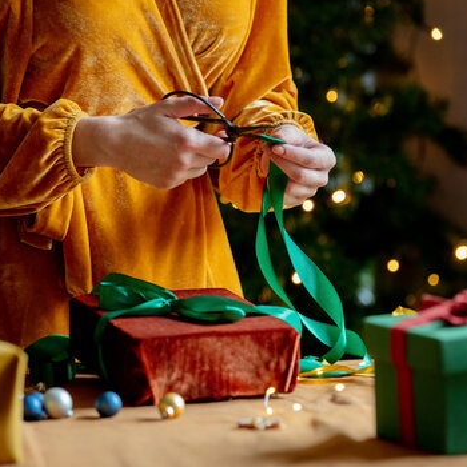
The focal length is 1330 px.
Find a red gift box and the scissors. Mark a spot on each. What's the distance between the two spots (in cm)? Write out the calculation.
Red gift box: pixel (187, 352), depth ~ 125.9 cm
Scissors: pixel (227, 126), depth ~ 142.0 cm
Gap across the image ~ 23.1 cm
Depth gap = 142.0 - 125.9 = 16.1 cm
Total distance = sqrt(gap across the image**2 + depth gap**2) = sqrt(23.1**2 + 16.1**2) = 28.2 cm
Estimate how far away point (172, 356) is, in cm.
125.7
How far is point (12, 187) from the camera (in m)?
1.45
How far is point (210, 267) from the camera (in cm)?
166.0
